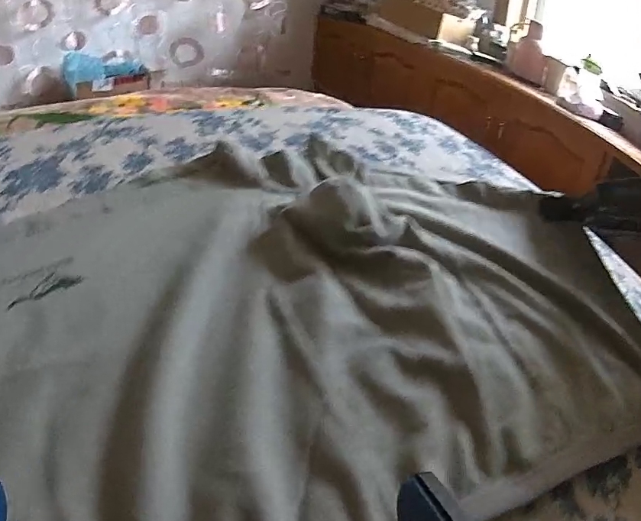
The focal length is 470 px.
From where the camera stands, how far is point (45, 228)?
24.3 cm

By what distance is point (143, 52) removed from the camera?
5.956 feet

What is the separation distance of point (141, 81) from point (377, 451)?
1865 mm

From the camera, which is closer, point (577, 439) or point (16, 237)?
point (577, 439)

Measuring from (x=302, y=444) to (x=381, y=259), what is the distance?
11.8cm

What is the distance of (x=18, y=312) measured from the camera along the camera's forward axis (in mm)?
185

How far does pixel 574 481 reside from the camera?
0.579 feet

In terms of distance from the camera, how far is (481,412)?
0.184 metres

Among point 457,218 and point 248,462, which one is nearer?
point 248,462

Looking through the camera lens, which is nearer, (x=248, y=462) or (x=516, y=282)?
(x=248, y=462)

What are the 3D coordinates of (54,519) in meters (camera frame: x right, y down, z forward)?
(-0.081, 0.080, 0.115)

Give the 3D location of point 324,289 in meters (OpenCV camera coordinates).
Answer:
(0.002, 0.014, 0.229)

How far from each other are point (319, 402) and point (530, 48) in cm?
180.2

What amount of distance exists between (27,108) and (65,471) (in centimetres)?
130.2

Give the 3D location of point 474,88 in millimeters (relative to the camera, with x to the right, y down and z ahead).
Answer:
(561, -605, 1530)

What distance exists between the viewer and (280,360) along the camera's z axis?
0.631ft

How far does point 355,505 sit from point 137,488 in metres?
0.073

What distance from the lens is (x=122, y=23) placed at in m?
1.704

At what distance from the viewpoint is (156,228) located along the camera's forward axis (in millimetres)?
259

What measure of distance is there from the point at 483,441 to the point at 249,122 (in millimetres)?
351

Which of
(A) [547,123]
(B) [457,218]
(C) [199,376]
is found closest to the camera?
(C) [199,376]

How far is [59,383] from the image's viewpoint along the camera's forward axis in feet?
0.522

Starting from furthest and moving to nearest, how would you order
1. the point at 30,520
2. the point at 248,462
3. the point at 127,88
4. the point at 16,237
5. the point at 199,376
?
1. the point at 127,88
2. the point at 16,237
3. the point at 199,376
4. the point at 248,462
5. the point at 30,520
